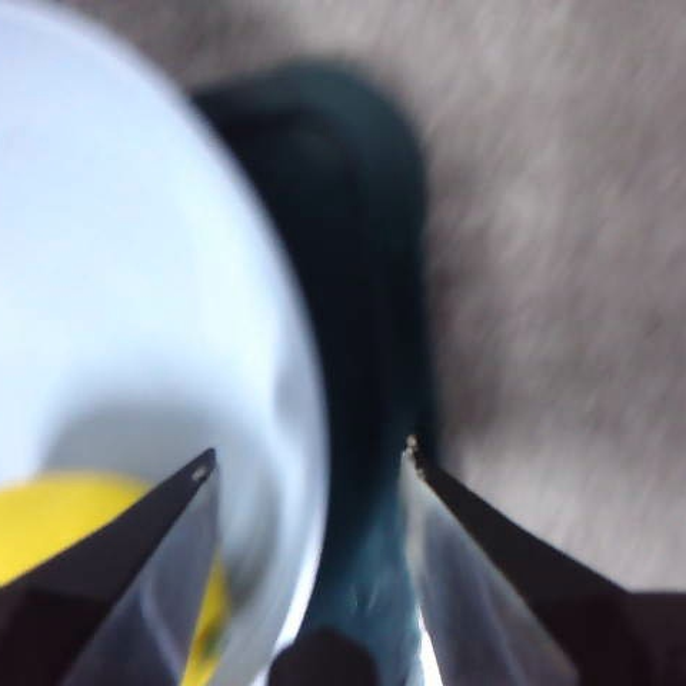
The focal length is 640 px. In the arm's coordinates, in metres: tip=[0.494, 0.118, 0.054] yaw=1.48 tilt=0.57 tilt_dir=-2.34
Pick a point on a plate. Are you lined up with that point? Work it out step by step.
Plate: at (30, 286)
Going straight down, the gripper lands at: (321, 493)
Error right in the image ≈ -0.090 m
Error up in the image ≈ 0.042 m
Image right, in the arm's axes = (cos(yaw), sin(yaw)) = (cos(1.48), sin(1.48)) = (0.091, 0.996)
Image up, in the arm's axes = (-sin(yaw), cos(yaw)) = (-0.996, 0.091)
Move = error right × image right + error up × image up = -0.090 × (0.091, 0.996) + 0.042 × (-0.996, 0.091) = (-0.050, -0.086) m
Goal = tip + move = (0.494, 0.118) + (-0.050, -0.086) = (0.444, 0.032) m
Distance to move = √((-0.050)² + (-0.086)²) = 0.099 m
Lined up (within 0.02 m)? 0.099 ≥ 0.02, so no
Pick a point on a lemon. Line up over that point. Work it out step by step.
Lemon: at (30, 549)
Going straight down, the gripper lands at: (321, 493)
Error right in the image ≈ -0.056 m
Error up in the image ≈ -0.013 m
Image right, in the arm's axes = (cos(yaw), sin(yaw)) = (cos(1.48), sin(1.48)) = (0.091, 0.996)
Image up, in the arm's axes = (-sin(yaw), cos(yaw)) = (-0.996, 0.091)
Move = error right × image right + error up × image up = -0.056 × (0.091, 0.996) + (-0.013) × (-0.996, 0.091) = (0.008, -0.057) m
Goal = tip + move = (0.494, 0.118) + (0.008, -0.057) = (0.502, 0.061) m
Distance to move = √(0.008² + (-0.057)²) = 0.058 m
Already lined up (within 0.02 m)? 0.058 ≥ 0.02, so no
